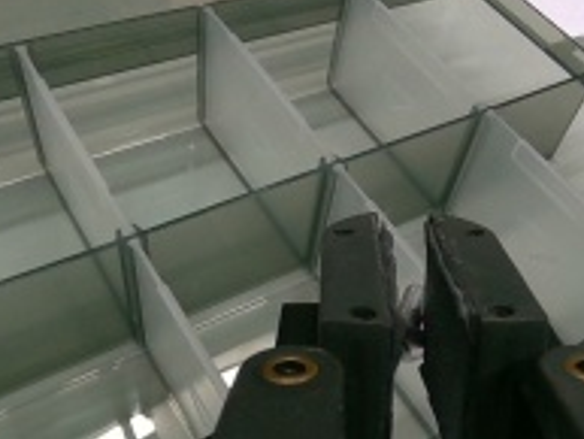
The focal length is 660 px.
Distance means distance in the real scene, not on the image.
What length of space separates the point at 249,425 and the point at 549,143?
0.172 m

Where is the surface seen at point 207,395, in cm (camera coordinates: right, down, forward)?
(-1.5, 3.2, 12.1)

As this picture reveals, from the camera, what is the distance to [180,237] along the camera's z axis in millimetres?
139

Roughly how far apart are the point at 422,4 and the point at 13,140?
0.452 ft

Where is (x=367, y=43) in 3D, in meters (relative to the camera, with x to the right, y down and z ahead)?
(0.024, -0.054, 0.205)

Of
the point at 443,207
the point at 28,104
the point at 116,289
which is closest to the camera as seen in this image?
the point at 116,289

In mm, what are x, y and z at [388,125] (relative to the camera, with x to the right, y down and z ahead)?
(31, -29, 209)

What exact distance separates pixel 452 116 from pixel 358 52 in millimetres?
44

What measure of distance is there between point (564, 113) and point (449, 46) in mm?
59

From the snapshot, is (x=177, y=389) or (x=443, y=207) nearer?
(x=177, y=389)

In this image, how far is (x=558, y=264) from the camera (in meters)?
0.164

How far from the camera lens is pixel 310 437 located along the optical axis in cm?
6.2

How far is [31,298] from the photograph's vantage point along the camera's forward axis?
0.128 metres

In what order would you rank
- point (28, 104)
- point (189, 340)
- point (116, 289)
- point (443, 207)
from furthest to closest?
point (443, 207)
point (28, 104)
point (116, 289)
point (189, 340)

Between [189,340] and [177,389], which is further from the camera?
[177,389]

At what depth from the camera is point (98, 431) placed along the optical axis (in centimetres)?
14.6

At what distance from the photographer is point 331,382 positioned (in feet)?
0.232

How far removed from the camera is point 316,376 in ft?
0.235

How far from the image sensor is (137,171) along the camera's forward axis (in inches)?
7.78

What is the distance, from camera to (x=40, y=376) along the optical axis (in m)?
0.151

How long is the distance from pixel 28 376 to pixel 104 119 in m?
0.084

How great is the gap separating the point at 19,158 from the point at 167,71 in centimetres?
4.8
